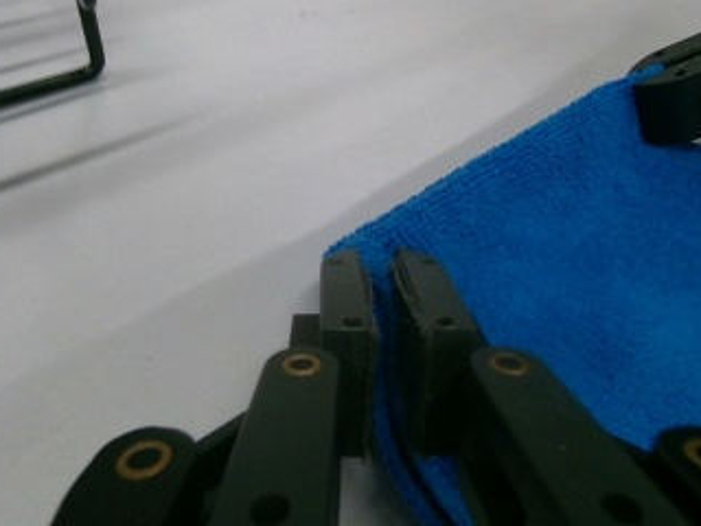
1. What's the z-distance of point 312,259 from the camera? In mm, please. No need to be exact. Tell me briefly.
That's 130 millimetres.
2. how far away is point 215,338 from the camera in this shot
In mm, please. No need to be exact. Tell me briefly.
The camera is 113 millimetres from point 215,338.
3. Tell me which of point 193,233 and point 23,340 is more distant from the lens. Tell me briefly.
It would be point 193,233.
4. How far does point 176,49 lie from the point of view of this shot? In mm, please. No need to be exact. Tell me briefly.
155 millimetres from the camera.
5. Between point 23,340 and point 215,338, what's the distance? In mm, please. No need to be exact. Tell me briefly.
My estimate is 42 millimetres.
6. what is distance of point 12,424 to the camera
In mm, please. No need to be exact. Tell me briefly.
95 millimetres.
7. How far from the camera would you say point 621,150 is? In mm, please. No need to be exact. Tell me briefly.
Estimated at 147 millimetres.
